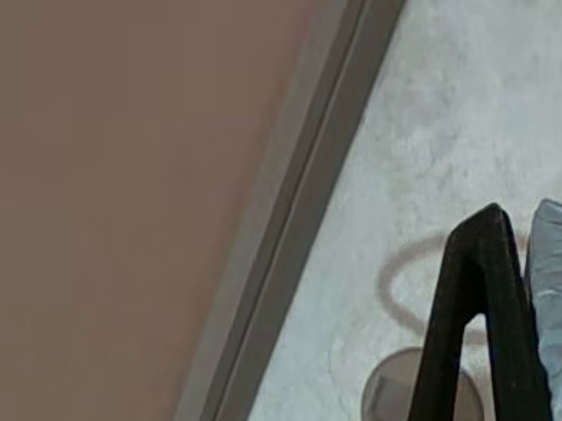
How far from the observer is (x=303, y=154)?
35.1cm

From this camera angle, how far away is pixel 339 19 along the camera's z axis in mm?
333

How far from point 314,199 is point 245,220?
1.07 inches

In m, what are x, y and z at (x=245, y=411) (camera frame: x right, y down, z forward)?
(-0.014, 0.083, 0.386)

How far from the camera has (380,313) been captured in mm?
348

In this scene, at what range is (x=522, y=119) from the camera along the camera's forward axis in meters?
0.312

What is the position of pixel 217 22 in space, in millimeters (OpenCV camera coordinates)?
(-20, -64, 332)

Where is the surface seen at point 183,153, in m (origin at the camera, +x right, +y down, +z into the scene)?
(-0.033, -0.020, 0.345)

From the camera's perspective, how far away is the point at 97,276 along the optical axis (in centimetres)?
35.4

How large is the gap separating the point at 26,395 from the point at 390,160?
163 millimetres

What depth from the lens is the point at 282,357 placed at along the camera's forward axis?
373 mm

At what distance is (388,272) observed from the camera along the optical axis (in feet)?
1.129

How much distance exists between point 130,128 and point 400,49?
3.91 inches

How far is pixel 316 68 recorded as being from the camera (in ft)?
1.111

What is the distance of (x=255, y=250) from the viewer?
0.364 m
